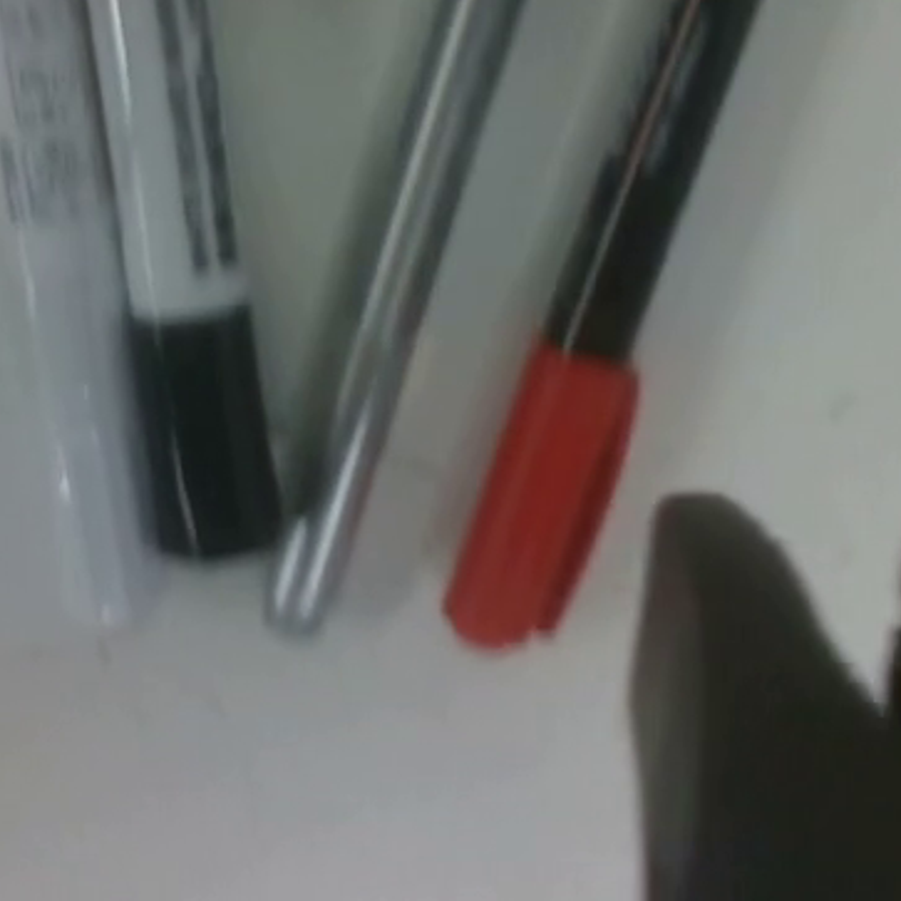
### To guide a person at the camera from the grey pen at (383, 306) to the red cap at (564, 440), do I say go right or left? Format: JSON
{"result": "right"}

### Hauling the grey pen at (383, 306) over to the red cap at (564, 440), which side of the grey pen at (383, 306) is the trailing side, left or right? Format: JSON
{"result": "left"}

